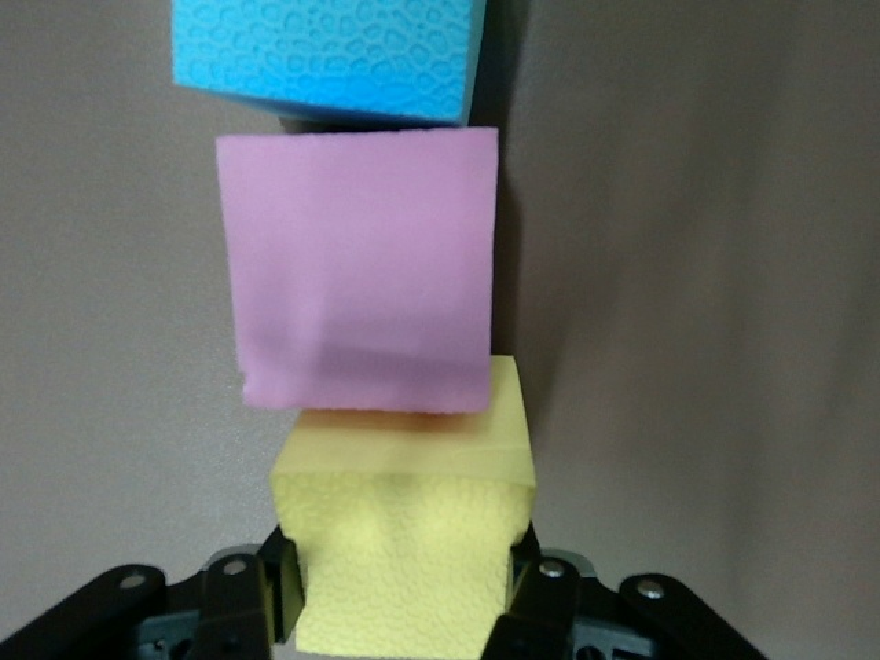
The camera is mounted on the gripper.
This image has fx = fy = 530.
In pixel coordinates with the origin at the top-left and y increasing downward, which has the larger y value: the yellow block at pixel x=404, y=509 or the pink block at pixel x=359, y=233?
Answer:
The yellow block
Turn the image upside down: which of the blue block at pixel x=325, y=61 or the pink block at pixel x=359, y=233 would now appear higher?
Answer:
The pink block
